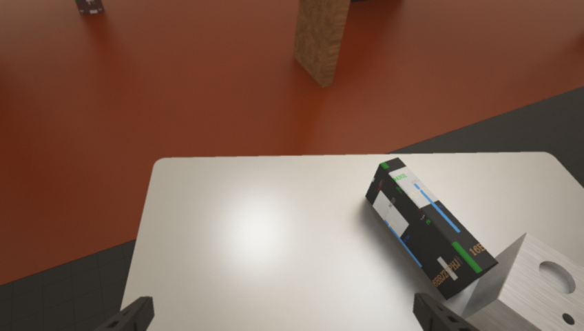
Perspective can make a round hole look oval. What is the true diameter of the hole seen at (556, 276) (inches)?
Approx. 0.8 in.
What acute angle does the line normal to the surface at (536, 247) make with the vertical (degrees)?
Approx. 0°.
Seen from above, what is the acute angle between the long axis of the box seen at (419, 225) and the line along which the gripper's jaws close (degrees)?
Approx. 64°.
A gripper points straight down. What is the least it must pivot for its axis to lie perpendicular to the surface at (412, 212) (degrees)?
Approx. 90°.
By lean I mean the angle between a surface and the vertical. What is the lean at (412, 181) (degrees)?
Approx. 90°.
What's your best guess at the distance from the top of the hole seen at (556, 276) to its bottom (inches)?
Approx. 0.2 in.
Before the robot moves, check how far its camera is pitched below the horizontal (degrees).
Approx. 47°.
